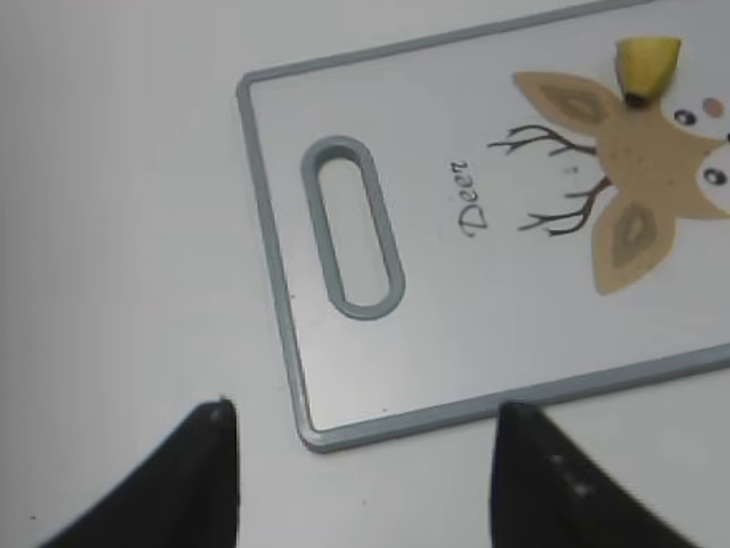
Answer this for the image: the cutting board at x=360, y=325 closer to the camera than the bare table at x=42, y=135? yes
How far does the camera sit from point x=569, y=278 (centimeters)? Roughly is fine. It's roughly 40 cm from the lens.
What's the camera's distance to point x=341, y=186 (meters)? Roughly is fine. I'd estimate 0.42 m.
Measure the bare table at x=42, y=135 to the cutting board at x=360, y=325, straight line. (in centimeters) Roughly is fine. approx 22 cm
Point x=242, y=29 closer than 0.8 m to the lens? yes
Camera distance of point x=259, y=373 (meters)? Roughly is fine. It's roughly 0.38 m from the lens.
